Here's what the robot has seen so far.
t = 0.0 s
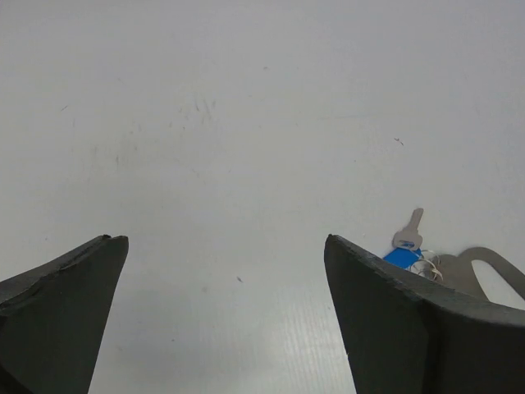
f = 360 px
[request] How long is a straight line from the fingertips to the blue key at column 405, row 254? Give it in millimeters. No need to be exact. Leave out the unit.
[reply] 270
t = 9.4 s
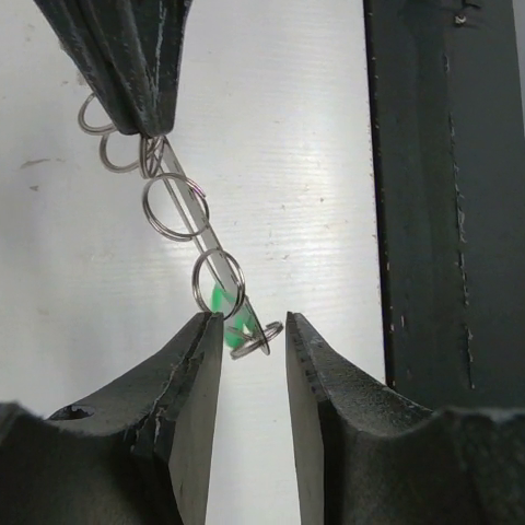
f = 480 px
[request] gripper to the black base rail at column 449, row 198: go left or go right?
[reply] right
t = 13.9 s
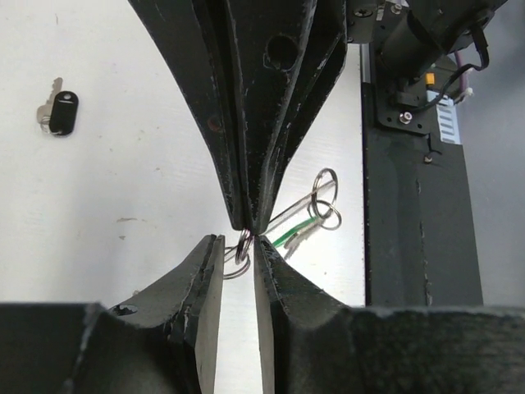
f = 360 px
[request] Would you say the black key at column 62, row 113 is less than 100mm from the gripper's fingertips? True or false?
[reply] false
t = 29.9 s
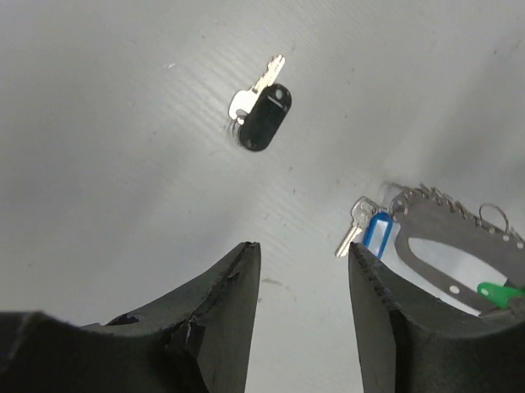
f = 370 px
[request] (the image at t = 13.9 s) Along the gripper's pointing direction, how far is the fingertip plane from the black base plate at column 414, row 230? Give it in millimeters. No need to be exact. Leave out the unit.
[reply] 136
